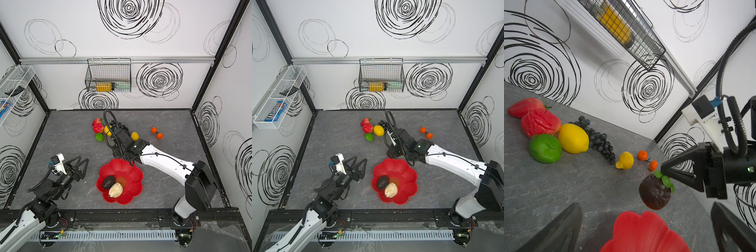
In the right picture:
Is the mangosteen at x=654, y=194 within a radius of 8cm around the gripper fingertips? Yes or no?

No.

